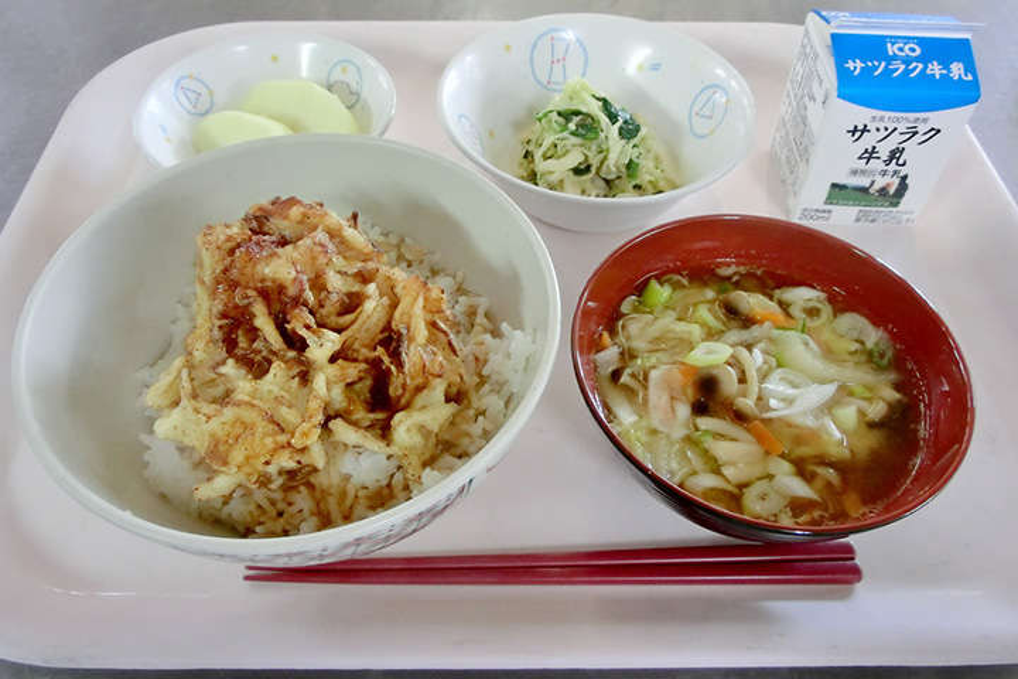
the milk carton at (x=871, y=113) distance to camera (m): 0.333
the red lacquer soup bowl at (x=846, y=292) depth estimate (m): 0.326
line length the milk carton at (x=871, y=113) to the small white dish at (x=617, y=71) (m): 0.115
